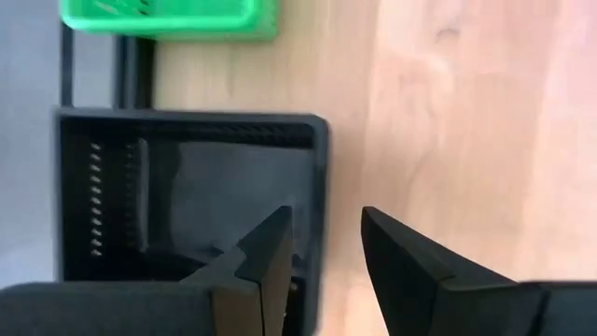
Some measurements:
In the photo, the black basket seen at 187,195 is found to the left of the gripper.
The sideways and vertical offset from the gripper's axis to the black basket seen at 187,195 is 3.5in to the left and 1.2in down.
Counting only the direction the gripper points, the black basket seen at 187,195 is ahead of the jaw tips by 3.6in.
